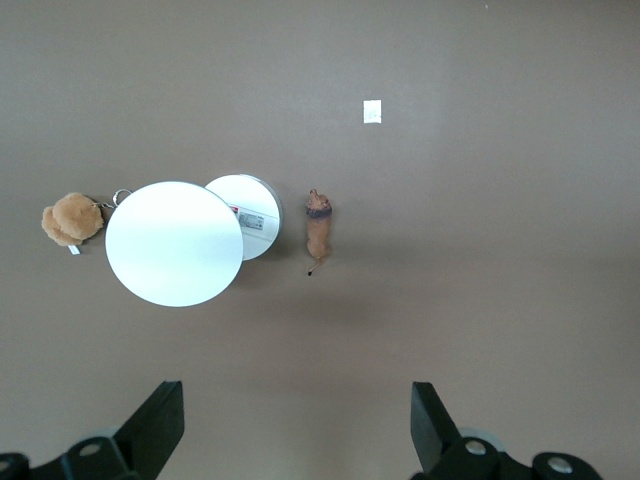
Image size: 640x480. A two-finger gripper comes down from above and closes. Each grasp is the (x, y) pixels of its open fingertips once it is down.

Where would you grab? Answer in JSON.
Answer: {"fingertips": [[300, 224], [338, 224]]}

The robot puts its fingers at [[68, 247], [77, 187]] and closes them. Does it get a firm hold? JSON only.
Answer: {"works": true}

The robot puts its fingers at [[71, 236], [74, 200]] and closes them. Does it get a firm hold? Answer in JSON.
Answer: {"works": false, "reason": "too_narrow"}

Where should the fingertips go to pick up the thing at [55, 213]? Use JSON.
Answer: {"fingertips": [[75, 248], [78, 188]]}

